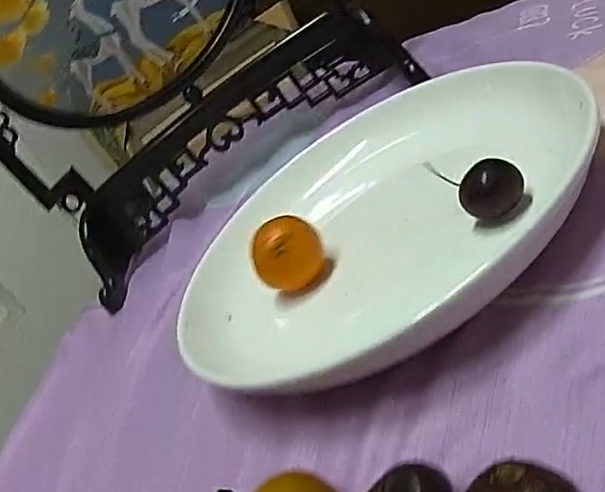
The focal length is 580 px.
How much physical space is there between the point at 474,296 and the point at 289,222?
0.516ft

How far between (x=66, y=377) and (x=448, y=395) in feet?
1.459

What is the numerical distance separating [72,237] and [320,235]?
50.96 inches

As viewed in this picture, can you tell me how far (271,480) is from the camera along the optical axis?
0.188m

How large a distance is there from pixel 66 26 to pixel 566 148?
47.1 cm

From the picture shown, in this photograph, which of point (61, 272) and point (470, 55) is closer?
point (470, 55)

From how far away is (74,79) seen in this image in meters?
0.534

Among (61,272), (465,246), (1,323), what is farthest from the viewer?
(61,272)

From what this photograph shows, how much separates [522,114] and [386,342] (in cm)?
18.4

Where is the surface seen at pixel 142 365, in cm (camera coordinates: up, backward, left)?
(-8.4, -41.6, 12.2)

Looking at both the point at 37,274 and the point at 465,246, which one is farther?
the point at 37,274

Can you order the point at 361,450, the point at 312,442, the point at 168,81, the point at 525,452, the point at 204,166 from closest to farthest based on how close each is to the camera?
the point at 525,452 < the point at 361,450 < the point at 312,442 < the point at 168,81 < the point at 204,166

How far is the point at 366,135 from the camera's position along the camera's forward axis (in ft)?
1.330

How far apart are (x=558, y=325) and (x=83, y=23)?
0.507 meters

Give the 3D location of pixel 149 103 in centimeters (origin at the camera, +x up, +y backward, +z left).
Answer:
(14.3, -55.1, 15.4)

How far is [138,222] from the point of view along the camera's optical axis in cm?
62.5

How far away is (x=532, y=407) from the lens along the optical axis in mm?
179

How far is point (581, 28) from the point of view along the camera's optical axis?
401 millimetres

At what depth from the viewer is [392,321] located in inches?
9.95

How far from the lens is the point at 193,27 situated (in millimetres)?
524

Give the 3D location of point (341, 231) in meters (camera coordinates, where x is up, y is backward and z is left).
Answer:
(0.009, -0.360, -0.024)

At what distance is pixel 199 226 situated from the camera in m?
0.578

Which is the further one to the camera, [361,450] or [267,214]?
[267,214]
